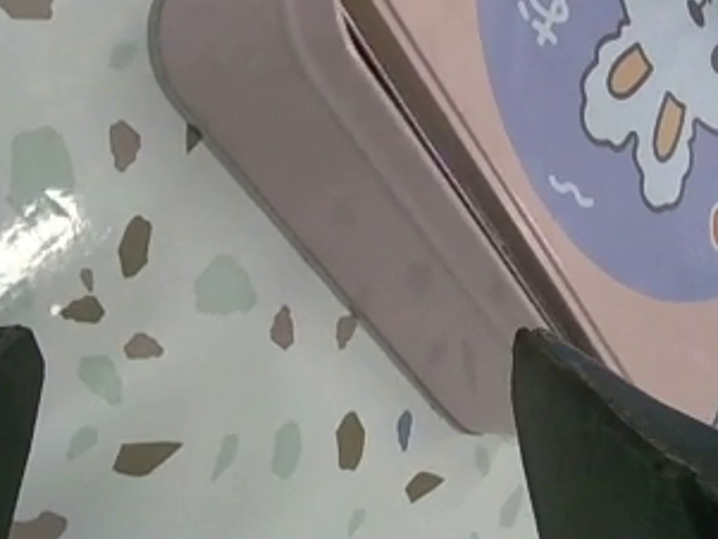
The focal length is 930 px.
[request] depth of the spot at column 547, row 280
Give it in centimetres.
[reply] Seen from the camera, the spot at column 547, row 280 lies at a depth of 21.8 cm.
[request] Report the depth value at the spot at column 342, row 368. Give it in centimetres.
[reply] The spot at column 342, row 368 has a depth from the camera of 25.9 cm.
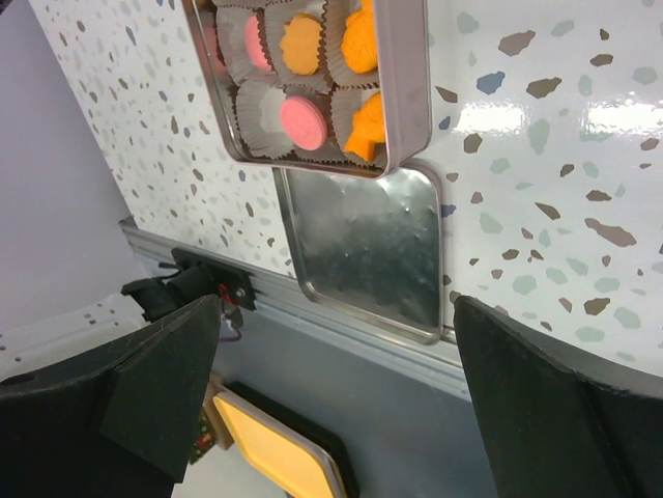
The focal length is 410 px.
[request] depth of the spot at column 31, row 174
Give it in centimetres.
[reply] Seen from the camera, the spot at column 31, row 174 lies at a depth of 68.5 cm.
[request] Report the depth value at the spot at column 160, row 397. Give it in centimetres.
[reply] The spot at column 160, row 397 has a depth from the camera of 10.1 cm.
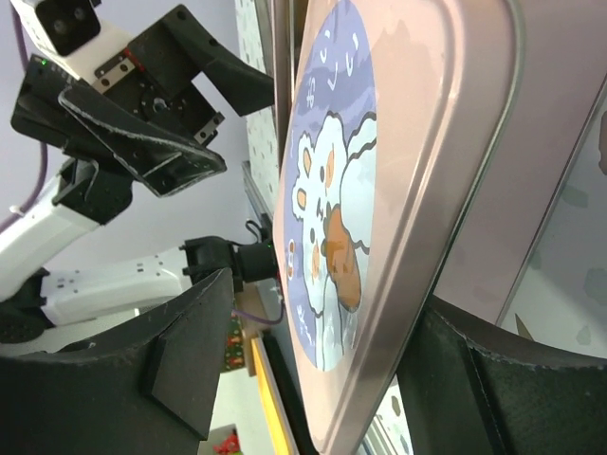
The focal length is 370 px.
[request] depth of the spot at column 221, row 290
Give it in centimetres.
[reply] Seen from the camera, the spot at column 221, row 290 lies at a depth of 13.3 cm.
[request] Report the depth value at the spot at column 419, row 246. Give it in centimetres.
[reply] The spot at column 419, row 246 has a depth from the camera of 8.4 cm.
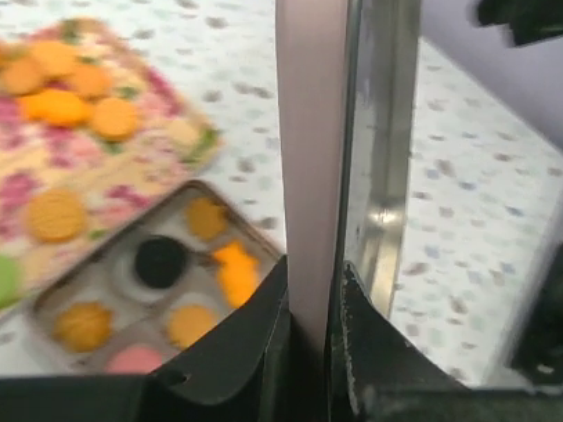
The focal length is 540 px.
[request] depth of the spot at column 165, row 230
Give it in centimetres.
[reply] Seen from the camera, the spot at column 165, row 230 lies at a depth of 50.4 cm.
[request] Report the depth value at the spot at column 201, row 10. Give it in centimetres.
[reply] The spot at column 201, row 10 has a depth from the camera of 66.2 cm.
